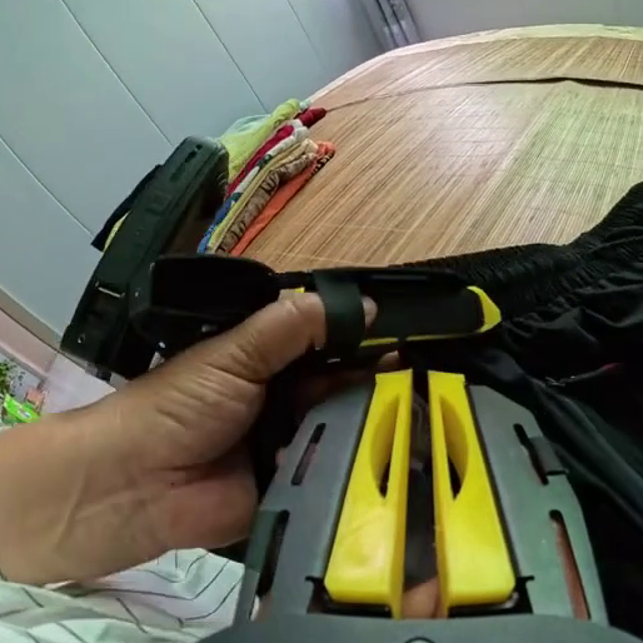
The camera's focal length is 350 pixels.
camera to the spot at 250,235 longer than camera to the spot at 322,113? (Y/N)
=> N
Would you say the spot at 253,174 is behind the spot at 477,588, depth-wise, from the camera's view? (Y/N)
=> Y
Tell me how far into the scene the spot at 277,229 sits, measured from the camera. Tell me briefly.
=> Close to 66.4 cm.
what depth is the spot at 327,194 at
Tell me briefly.
=> It's roughly 64.7 cm from the lens.
Could you estimate how far the spot at 438,162 is from the camera? Tell me briefly.
=> It's about 53.0 cm away.
If you stretched a string from the spot at 277,229 straight to the spot at 253,174, how long would it be? Tell me briefly.
=> approx 12.4 cm
